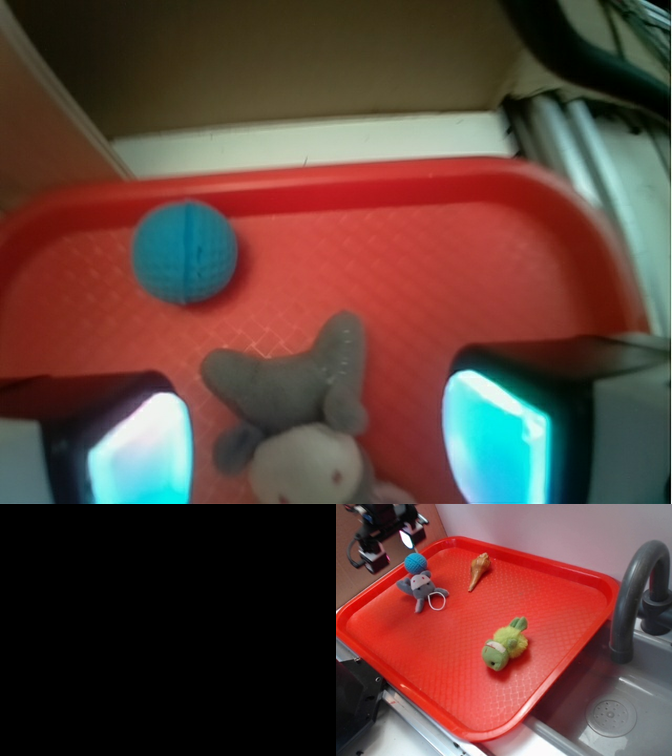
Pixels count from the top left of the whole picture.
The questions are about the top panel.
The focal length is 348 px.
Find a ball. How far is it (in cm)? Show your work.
Pixel: (186, 252)
Endpoints: (133, 252), (237, 252)
Apparent size = 237 - 133 = 104 px
Actual size ~ 4.5 cm
Distance from the camera = focal length * actual size / apparent size = 348 * 4.5 / 104 = 15.1 cm
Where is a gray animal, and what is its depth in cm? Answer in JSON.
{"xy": [299, 419], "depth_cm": 12.6}
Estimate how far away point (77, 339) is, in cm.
16.2
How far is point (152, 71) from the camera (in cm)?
16.7
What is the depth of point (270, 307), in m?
0.17
